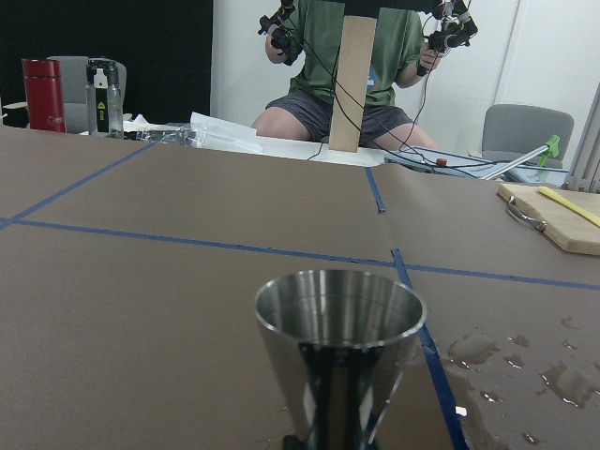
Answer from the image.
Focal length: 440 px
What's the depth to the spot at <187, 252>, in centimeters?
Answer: 42.4 centimeters.
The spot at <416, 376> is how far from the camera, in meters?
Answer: 0.292 meters.
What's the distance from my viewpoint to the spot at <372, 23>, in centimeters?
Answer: 126.5 centimeters.
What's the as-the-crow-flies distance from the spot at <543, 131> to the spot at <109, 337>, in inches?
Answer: 97.4 inches.
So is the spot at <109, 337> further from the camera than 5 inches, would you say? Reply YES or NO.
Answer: YES.
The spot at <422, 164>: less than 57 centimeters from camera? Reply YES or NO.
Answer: NO.
